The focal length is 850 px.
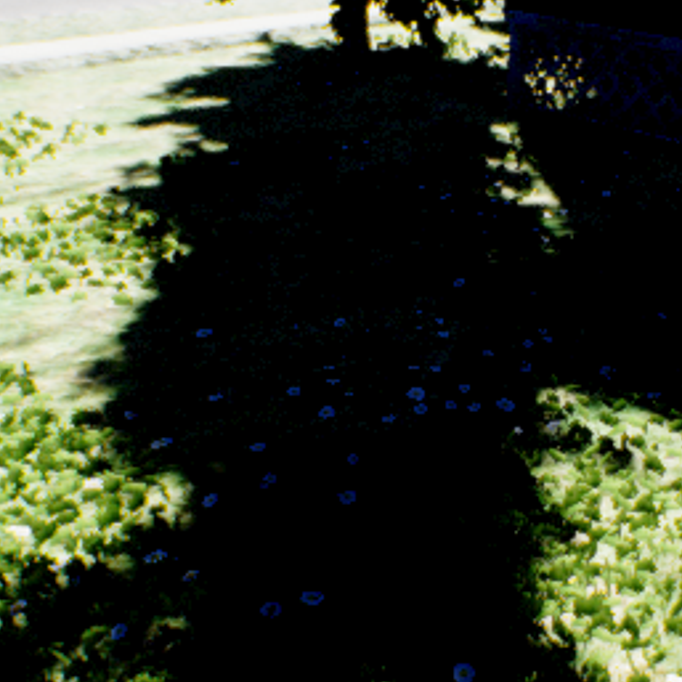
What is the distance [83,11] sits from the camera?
49.8 feet

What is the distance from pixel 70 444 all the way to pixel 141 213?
3.08m

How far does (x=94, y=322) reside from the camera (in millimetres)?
5547

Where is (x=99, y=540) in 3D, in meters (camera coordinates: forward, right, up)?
(3.72, -0.95, -0.83)

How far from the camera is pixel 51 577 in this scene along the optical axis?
3.56 meters

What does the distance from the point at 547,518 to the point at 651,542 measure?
18.2 inches

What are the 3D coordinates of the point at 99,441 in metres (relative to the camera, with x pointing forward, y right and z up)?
(4.39, -1.12, -0.50)

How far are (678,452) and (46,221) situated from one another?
5.12 meters

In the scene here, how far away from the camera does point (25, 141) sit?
8.94 metres

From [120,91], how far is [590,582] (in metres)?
9.12

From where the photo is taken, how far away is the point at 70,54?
12.2 meters

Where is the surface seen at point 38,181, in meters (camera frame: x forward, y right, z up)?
(7.92, -2.49, 1.35)

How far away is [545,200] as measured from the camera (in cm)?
709

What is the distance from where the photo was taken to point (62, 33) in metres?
13.5

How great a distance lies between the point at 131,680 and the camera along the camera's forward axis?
302 centimetres

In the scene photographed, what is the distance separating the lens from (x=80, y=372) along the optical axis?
16.5ft
